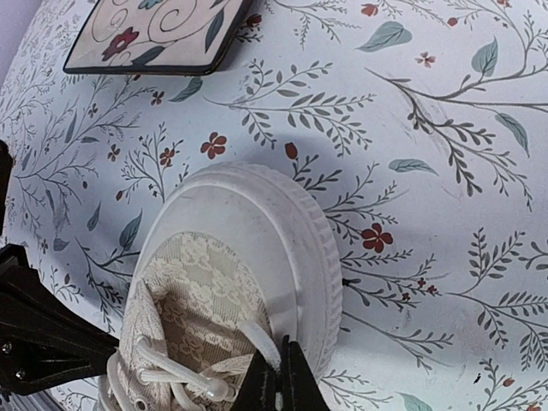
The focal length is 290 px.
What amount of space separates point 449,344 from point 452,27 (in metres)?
0.17

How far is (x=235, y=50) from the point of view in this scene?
17.4 centimetres

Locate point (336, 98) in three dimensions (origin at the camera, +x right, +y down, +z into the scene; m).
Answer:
(0.033, -0.057, 0.148)

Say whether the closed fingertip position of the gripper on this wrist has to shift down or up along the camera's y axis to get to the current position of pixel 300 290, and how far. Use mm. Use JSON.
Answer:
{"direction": "up", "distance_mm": 23}

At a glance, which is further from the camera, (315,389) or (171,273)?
(171,273)

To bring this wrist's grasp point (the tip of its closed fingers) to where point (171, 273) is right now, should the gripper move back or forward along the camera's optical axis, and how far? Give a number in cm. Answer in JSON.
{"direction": "forward", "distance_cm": 2.2}

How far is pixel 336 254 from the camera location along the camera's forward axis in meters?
0.12

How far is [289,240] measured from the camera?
9.7 cm

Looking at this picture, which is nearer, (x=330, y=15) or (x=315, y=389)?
(x=315, y=389)

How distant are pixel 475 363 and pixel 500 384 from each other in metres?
0.02

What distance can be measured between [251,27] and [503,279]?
0.21m

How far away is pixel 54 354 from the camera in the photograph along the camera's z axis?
0.12 meters

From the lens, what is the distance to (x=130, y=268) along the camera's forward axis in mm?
179

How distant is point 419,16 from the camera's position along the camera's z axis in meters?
0.14

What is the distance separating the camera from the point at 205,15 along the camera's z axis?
0.17m

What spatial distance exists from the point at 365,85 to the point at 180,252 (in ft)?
0.41

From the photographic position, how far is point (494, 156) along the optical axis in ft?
0.38

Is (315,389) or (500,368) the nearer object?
(315,389)

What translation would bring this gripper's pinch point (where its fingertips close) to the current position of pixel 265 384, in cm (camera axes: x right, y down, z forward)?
(-0.4, -0.5, -2.6)

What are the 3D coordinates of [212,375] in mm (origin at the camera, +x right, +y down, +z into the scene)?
(-24, 66, 97)

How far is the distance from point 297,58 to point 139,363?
18.1 cm

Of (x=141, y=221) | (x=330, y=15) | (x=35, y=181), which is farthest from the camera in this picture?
(x=35, y=181)

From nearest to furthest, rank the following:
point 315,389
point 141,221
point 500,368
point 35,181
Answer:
1. point 315,389
2. point 500,368
3. point 141,221
4. point 35,181

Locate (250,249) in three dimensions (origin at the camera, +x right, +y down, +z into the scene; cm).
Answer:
(-0.8, 1.5, 9.7)

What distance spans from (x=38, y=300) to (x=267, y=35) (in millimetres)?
205

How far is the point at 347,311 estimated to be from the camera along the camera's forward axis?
0.13m

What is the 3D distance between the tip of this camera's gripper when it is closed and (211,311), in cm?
3.9
